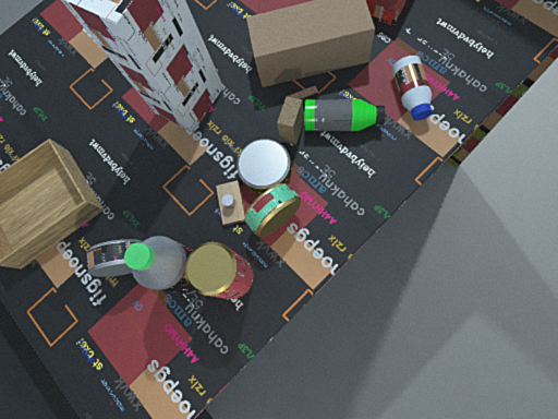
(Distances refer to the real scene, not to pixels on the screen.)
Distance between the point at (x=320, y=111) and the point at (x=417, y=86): 0.15 m
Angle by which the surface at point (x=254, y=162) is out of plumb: 90°
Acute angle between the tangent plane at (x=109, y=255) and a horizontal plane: 12°
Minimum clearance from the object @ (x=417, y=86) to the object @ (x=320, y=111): 0.03 m
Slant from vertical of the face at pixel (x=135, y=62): 0°
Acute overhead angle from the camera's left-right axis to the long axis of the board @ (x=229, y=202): 78°
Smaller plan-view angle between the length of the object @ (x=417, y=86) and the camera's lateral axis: 80°
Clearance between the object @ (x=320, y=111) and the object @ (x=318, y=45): 0.06 m
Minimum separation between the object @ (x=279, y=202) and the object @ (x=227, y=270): 0.04 m
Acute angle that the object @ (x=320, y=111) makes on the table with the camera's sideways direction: 4°
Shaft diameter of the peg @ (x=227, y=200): 0.02 m
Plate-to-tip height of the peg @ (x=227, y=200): 0.02 m
